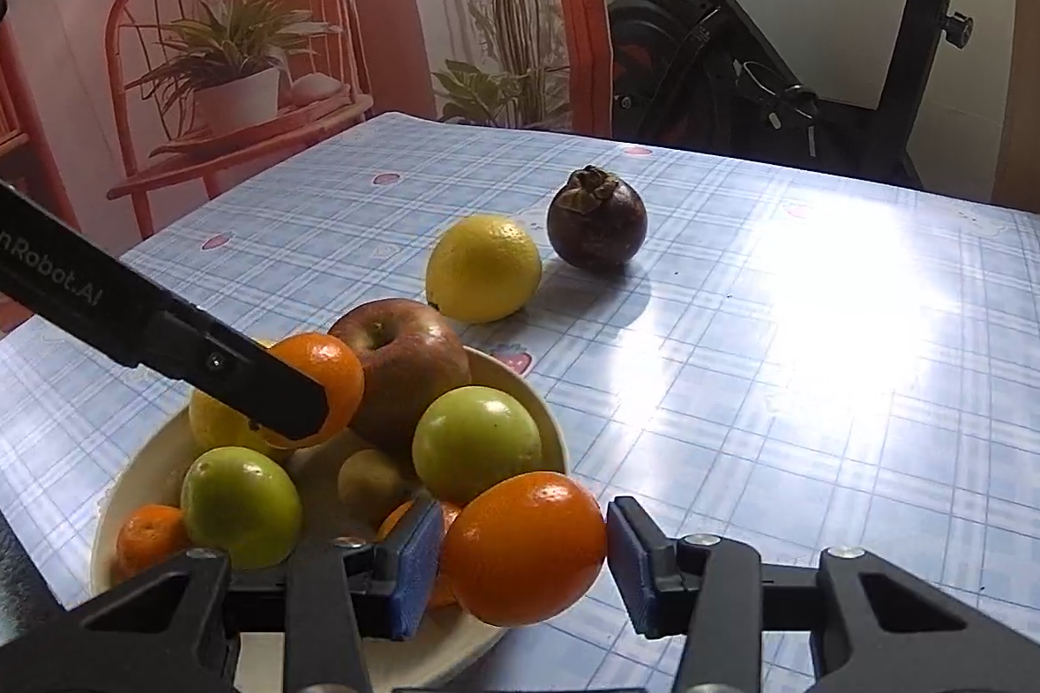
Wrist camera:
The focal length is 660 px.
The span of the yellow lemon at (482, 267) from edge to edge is 6.0 cm.
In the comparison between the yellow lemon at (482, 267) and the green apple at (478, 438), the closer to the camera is the green apple.
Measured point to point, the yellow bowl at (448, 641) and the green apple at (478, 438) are 7.0 cm apart.
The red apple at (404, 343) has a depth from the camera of 25.3 cm.
